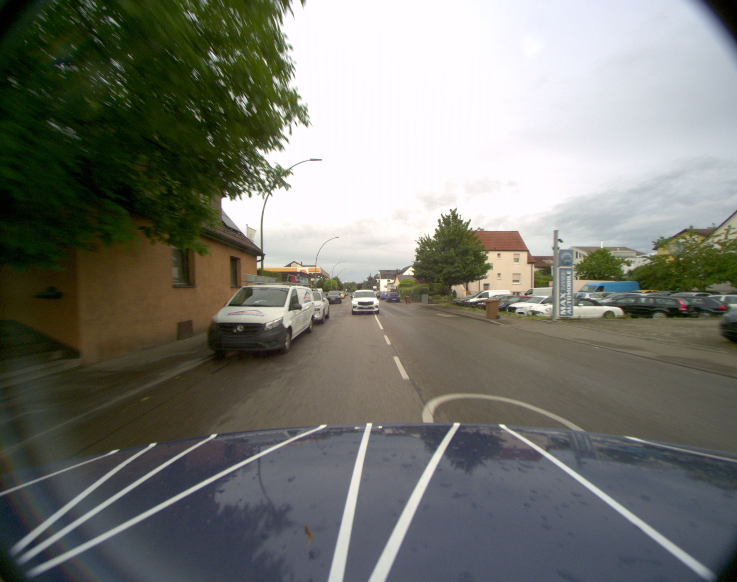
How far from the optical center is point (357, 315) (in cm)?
1800

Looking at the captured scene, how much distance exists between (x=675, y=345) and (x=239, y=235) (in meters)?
18.7

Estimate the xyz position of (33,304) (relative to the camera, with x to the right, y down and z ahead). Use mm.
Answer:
(-6522, 208, 5021)

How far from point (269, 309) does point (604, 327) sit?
559 inches

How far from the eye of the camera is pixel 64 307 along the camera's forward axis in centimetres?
518

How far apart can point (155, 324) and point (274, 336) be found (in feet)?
12.9

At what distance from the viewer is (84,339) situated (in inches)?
211

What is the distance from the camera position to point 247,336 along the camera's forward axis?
19.5 feet

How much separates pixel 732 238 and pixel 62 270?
45583 mm

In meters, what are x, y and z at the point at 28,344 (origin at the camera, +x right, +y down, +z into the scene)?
(-6.73, 1.00, 5.10)

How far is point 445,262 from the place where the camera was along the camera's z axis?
27.2m

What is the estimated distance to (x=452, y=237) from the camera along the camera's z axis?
23.0 meters

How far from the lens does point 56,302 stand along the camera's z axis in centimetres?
514

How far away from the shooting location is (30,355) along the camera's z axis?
492cm

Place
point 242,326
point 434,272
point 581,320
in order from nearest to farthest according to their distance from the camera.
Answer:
point 242,326 < point 581,320 < point 434,272

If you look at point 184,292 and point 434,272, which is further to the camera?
point 434,272

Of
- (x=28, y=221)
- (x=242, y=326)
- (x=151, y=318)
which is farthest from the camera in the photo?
(x=151, y=318)

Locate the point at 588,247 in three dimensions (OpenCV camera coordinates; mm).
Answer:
(52860, -11261, 62521)

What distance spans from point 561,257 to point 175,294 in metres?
16.5

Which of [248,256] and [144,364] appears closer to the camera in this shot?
[144,364]

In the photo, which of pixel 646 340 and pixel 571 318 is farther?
pixel 571 318

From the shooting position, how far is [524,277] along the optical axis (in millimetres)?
36638

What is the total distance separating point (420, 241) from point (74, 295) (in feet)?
82.4
